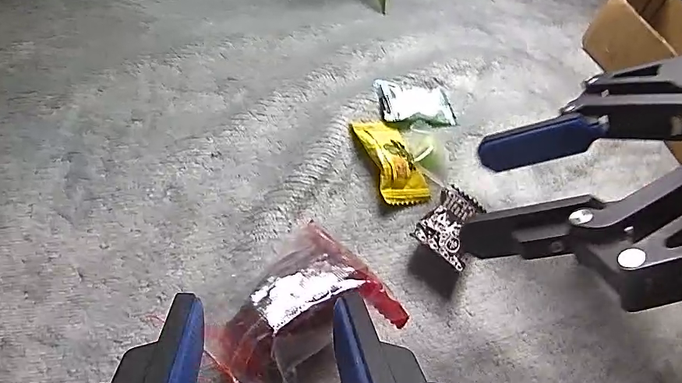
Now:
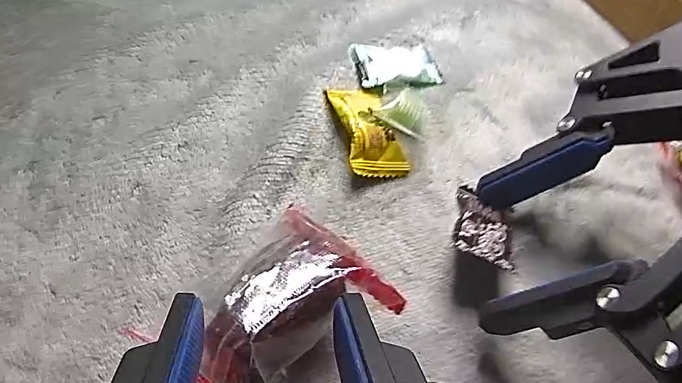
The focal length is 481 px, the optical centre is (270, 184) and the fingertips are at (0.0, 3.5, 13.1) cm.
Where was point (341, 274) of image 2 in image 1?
[355, 285]
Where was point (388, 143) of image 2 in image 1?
[411, 173]
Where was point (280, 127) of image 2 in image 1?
[307, 149]
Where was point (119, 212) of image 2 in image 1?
[151, 209]
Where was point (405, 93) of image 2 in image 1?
[423, 130]
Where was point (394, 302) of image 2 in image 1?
[398, 316]
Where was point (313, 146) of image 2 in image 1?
[333, 170]
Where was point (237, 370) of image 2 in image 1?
[257, 361]
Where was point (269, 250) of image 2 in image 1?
[292, 258]
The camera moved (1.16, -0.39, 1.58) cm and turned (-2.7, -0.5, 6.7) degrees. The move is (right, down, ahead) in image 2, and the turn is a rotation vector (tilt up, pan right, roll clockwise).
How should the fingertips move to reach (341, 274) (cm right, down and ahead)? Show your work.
In image 1: (355, 285)
Lens distortion: too large to triangulate
Estimated depth ≈ 13.5 cm
Right of the camera = (x − centre x) × depth / focal length = (341 − 270) × 13.5 / 481 = 2.0 cm
Down from the camera = (y − centre y) × depth / focal length = (274 − 184) × 13.5 / 481 = 2.5 cm
Offset = (right, down, depth) − fingertips = (2.0, 2.5, 13.5) − (0.0, 3.5, 13.1) = (2.0, -1.0, 0.4) cm
Would the fingertips close on that exact spot? maybe
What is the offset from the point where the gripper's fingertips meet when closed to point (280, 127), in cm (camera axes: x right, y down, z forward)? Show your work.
In image 1: (307, 149)
Lens distortion: small
Corrected for the turn = (307, 149) rotated by (2.7, 0.5, -6.7) degrees = (306, 122)
Disparity in x = 306 − 280 = 26 px
Pixels from centre = 306 − 270 = 36 px
Depth = (focal length × move right − pixels from centre × move ahead) / disparity = (481 × 1.16 − 36 × 1.58) / 26 = (557.96 − 56.88) / 26 = 501.08 / 26 = 19.3 cm
Right of the camera = (x − centre x) × depth / focal length = (280 − 270) × 19.3 / 481 = 0.4 cm
Down from the camera = (y − centre y) × depth / focal length = (127 − 184) × 19.3 / 481 = -2.3 cm
Offset = (right, down, depth) − fingertips = (0.4, -2.3, 19.3) − (0.0, 3.5, 13.1) = (0.4, -5.8, 6.2) cm
Would the fingertips close on that exact spot? no
